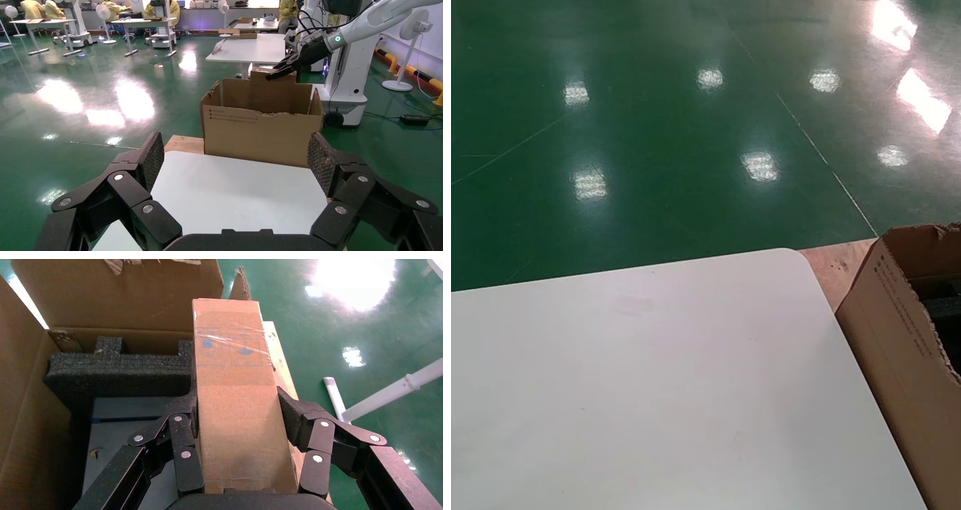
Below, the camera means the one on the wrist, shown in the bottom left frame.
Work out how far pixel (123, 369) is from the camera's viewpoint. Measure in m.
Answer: Somewhere near 0.378 m.
